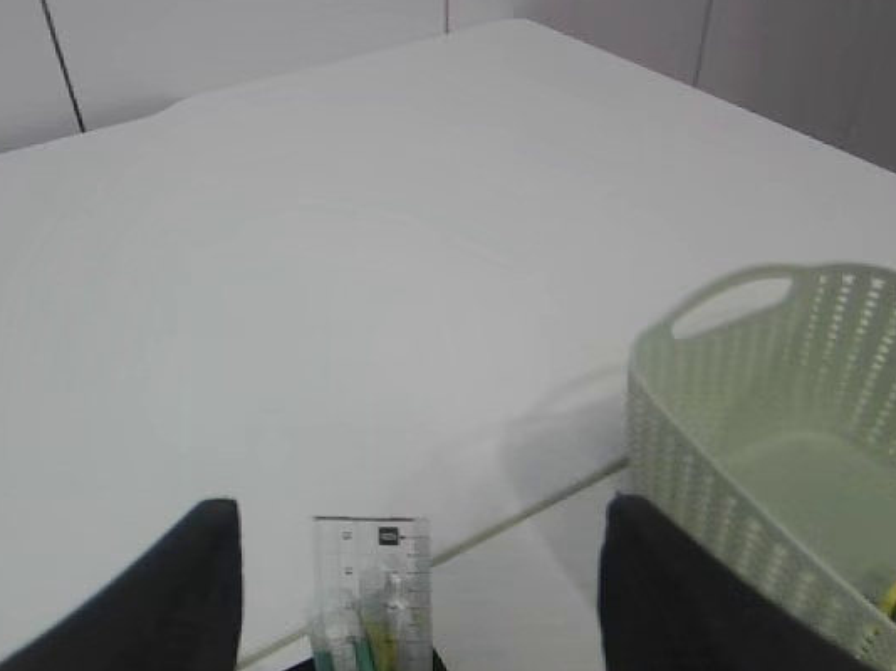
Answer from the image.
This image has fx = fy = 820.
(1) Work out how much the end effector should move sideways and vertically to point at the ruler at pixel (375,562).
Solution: 0.011 m left, 0.054 m down
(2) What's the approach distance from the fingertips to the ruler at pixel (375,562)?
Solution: 0.071 m
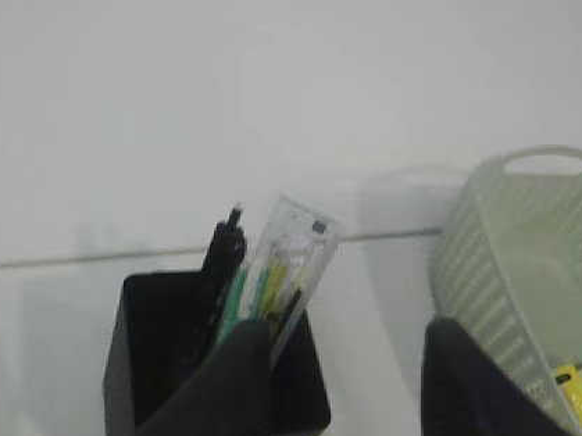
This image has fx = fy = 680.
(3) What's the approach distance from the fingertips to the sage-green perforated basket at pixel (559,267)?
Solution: 0.349 m
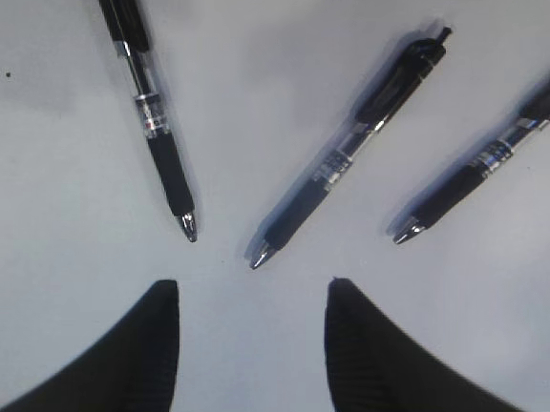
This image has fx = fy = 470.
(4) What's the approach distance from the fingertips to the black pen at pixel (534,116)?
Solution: 0.134 m
